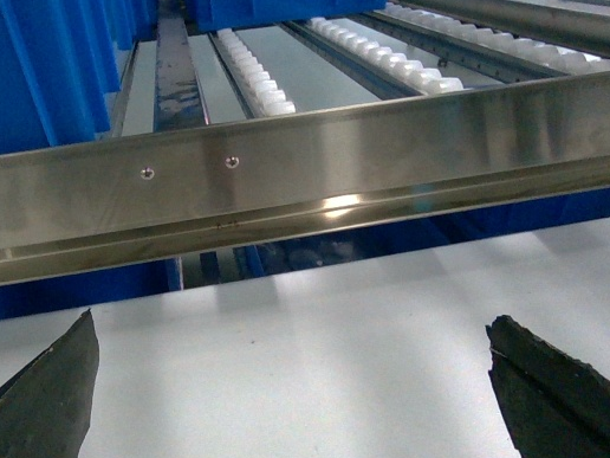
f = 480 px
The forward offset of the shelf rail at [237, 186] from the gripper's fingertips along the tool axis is 221 mm.
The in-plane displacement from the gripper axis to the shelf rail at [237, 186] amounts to 13 mm to the left and 66 mm down.
